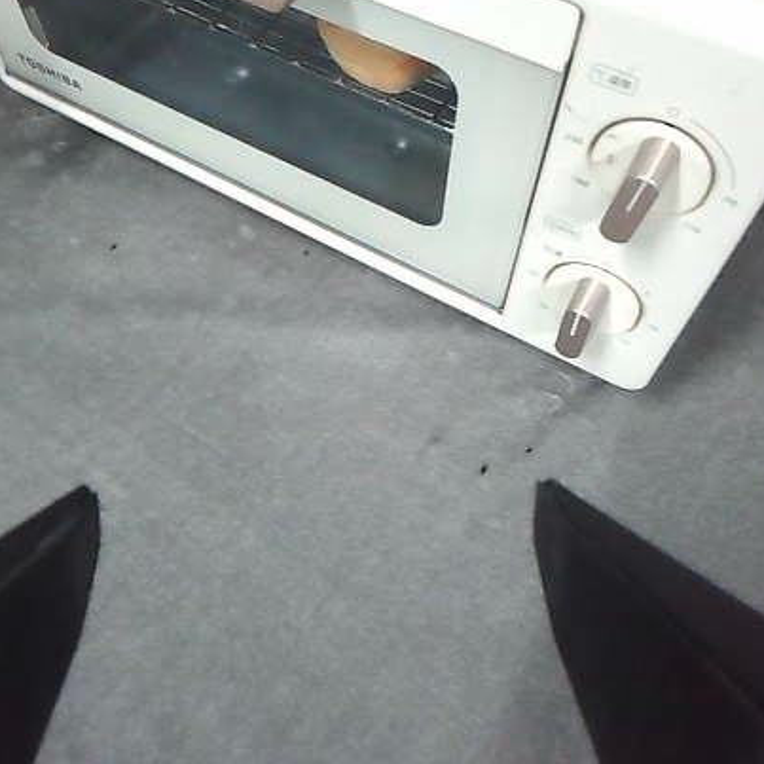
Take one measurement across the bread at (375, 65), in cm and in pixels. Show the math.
Real size: about 4.0 cm
Endpoints: (325, 45), (416, 82)
Apparent size = sqrt((416 - 325)^2 + (82 - 45)^2) = 98 px
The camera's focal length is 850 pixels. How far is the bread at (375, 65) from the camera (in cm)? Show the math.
Depth = focal length * real size / apparent size = 850 * 4.0 / 98 = 34.7 cm
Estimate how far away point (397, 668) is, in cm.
33.2
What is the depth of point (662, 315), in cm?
31.0
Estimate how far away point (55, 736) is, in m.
0.32
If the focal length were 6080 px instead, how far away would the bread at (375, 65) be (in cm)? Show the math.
Depth = focal length * real size / apparent size = 6080 * 4.0 / 98 = 248.2 cm
